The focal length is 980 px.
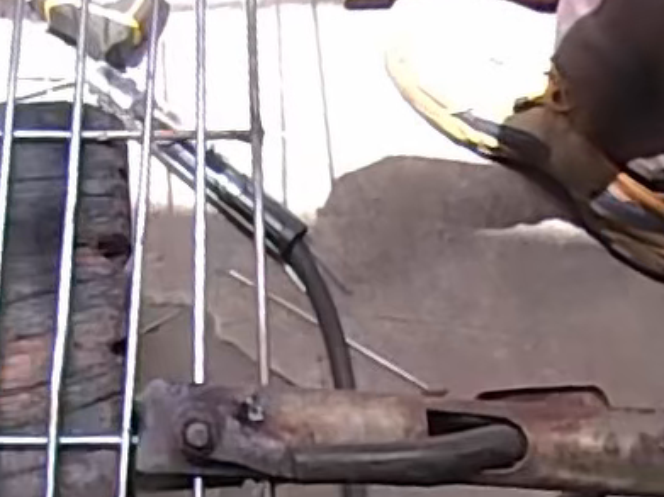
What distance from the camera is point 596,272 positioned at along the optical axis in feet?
2.391

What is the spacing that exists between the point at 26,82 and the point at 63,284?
1.628ft

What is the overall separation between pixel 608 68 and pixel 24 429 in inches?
17.29

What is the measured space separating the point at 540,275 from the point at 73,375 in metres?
0.499

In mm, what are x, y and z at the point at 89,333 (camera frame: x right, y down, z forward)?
(-71, 25, 281)

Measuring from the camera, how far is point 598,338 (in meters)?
0.720

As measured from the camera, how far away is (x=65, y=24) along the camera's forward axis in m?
0.722

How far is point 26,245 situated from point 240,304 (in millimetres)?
406

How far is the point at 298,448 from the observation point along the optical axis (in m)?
0.258

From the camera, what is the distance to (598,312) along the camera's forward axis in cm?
72.3

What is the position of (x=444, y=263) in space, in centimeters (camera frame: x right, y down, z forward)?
(7.7, 0.9, 71.8)

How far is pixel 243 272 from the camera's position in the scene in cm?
69.6

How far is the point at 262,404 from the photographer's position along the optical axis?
0.266m

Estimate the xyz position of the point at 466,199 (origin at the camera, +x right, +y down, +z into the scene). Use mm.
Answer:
(95, -37, 733)

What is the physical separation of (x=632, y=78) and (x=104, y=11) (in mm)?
365

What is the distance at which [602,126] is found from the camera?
628 millimetres

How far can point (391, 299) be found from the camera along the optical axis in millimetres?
704

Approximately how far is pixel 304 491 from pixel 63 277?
1.326ft
